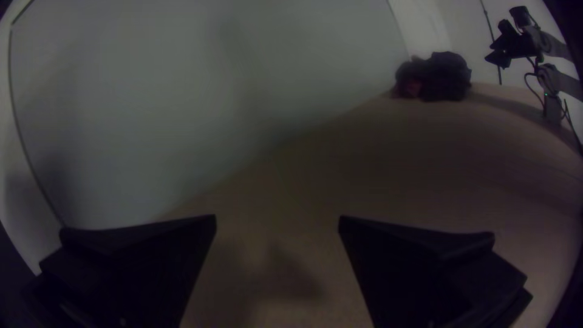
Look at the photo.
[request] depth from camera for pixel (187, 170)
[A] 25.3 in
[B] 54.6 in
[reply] A
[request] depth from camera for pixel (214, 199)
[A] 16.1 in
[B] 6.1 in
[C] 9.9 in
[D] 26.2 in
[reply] A
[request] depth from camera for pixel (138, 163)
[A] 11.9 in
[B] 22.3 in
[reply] B
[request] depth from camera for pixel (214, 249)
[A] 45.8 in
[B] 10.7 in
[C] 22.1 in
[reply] B
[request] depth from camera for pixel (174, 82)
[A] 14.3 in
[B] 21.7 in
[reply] B
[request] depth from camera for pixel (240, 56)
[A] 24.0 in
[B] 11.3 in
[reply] A
